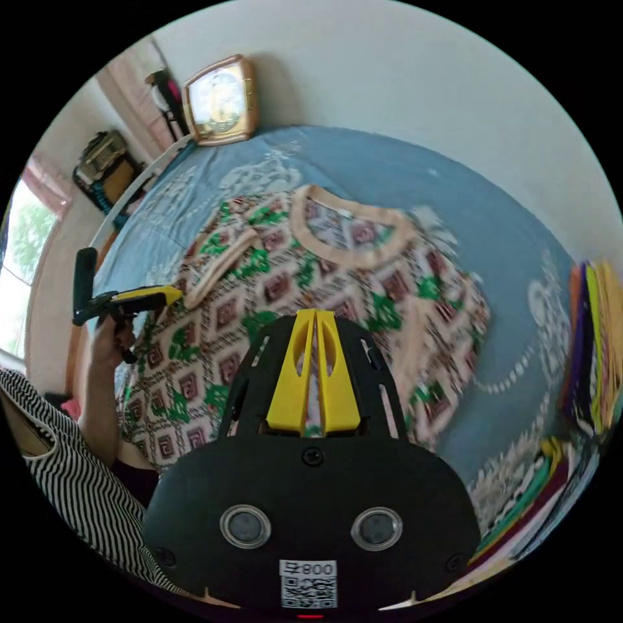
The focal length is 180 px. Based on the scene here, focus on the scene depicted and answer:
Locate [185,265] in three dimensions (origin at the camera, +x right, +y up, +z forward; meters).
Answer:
(-0.330, 0.132, 0.390)

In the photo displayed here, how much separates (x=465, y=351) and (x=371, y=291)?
206 millimetres

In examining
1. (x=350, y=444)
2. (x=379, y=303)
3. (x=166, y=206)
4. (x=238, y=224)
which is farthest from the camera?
(x=166, y=206)

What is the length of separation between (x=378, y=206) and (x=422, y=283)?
215 mm

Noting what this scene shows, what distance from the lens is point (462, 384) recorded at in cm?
23.7

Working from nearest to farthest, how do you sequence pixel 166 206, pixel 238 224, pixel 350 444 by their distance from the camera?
1. pixel 350 444
2. pixel 238 224
3. pixel 166 206

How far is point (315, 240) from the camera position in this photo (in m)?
0.36

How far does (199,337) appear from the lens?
34.1 centimetres

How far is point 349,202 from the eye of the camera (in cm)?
37.3

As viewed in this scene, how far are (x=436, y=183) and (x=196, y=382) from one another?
2.584ft

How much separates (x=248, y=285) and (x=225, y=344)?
0.414 feet

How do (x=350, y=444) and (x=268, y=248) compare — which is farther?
(x=268, y=248)

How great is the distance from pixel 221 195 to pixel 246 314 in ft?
1.47

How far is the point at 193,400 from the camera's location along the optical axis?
12.07 inches

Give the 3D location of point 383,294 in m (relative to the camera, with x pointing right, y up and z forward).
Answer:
(0.128, 0.040, 0.313)

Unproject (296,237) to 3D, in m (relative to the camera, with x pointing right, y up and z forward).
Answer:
(-0.035, 0.171, 0.370)

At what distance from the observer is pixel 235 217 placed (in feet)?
1.36

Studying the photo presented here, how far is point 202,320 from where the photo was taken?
351 mm

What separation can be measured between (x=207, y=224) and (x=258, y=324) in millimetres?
344

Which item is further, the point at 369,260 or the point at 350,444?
the point at 369,260

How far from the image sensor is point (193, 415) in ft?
0.97

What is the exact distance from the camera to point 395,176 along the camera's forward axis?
1.264ft

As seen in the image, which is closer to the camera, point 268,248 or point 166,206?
point 268,248
